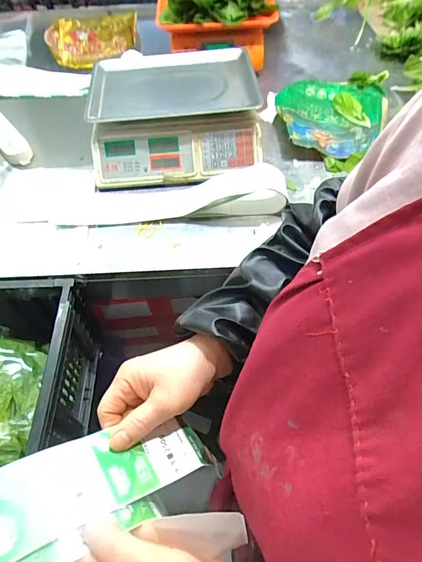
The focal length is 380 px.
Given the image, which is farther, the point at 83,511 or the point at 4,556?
the point at 83,511

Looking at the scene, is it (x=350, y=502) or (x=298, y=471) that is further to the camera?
(x=298, y=471)

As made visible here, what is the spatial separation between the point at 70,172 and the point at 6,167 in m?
0.12

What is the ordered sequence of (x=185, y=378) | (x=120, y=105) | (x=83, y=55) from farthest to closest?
1. (x=83, y=55)
2. (x=120, y=105)
3. (x=185, y=378)

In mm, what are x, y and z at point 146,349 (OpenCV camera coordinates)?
(-185, 197, 1084)

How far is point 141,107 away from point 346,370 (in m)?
0.65

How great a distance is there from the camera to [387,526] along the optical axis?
0.17 m

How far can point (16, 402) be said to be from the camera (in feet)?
1.88

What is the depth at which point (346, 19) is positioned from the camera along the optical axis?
3.598ft

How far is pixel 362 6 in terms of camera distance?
2.990ft

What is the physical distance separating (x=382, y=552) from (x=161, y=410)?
185mm

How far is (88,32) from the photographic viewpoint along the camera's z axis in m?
1.08

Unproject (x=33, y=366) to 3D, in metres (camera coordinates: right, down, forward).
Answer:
(-0.291, 0.139, 0.617)

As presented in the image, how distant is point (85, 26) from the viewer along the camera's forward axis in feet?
3.61

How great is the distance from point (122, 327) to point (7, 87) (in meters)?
0.67

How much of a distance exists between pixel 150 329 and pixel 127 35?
32.05 inches

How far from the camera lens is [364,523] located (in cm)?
18.0

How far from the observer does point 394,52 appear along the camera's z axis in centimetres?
98.2

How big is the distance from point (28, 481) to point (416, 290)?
27.8 cm

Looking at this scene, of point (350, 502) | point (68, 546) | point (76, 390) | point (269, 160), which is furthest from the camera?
point (269, 160)

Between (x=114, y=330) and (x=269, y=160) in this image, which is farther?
(x=114, y=330)

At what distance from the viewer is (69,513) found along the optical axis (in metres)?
0.26

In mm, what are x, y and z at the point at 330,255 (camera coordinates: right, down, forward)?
(79, -17, 250)
